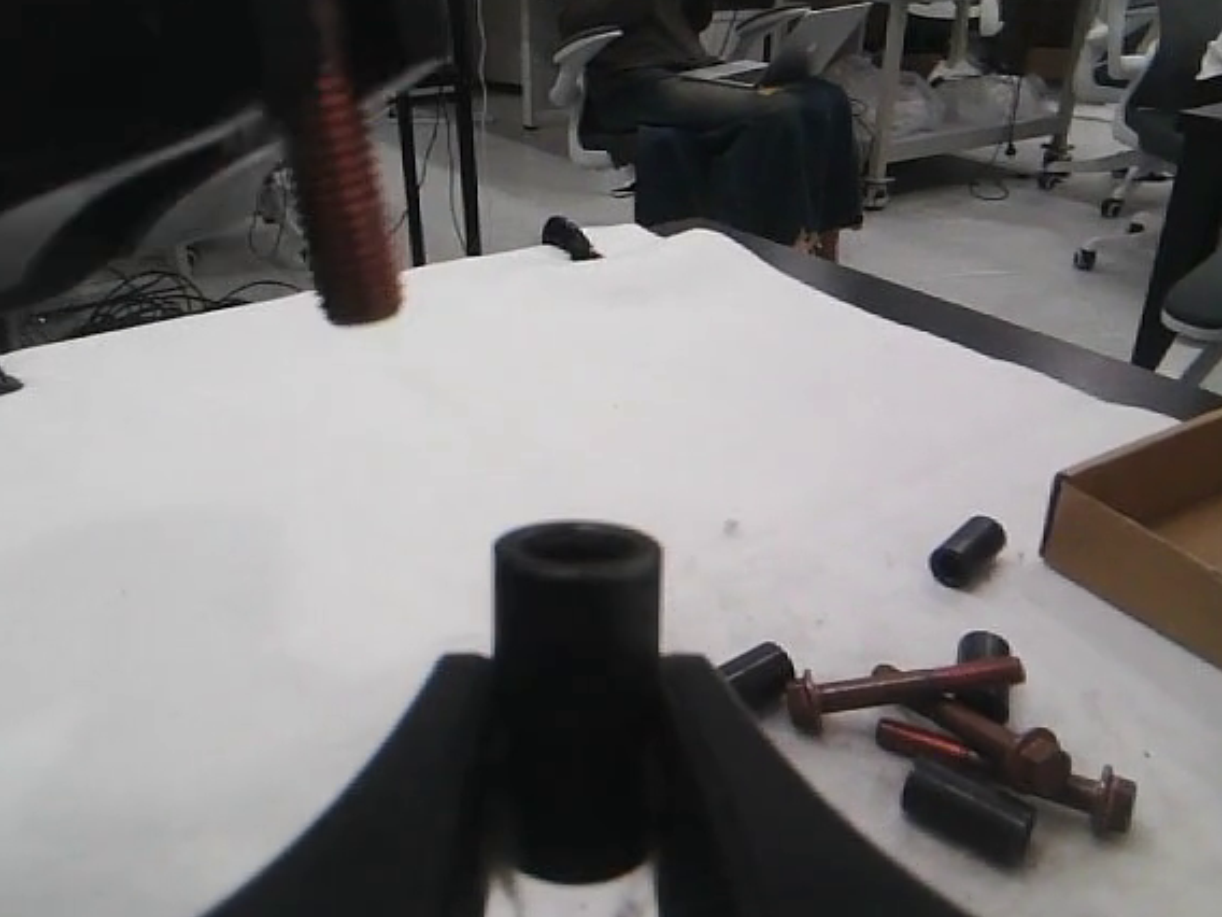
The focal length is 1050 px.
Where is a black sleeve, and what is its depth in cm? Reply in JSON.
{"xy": [573, 692], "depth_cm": 10.4}
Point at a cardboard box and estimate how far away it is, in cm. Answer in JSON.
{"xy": [1154, 575], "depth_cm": 38.8}
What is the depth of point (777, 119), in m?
2.346
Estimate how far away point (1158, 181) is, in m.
3.301
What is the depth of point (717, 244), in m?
0.791
